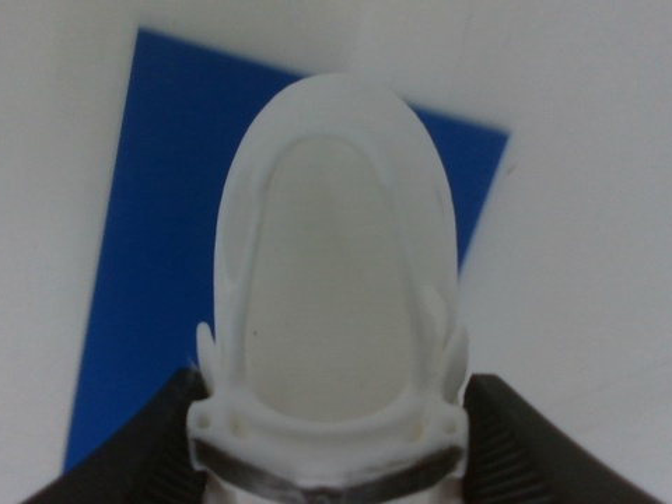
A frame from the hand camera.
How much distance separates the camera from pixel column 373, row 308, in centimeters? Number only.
13.9
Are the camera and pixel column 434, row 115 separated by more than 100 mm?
Yep
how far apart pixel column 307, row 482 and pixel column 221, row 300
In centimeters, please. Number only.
7.0
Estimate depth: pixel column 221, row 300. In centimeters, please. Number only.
15.6
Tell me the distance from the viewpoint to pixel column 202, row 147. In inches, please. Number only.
7.1
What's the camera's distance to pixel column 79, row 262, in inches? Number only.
7.4
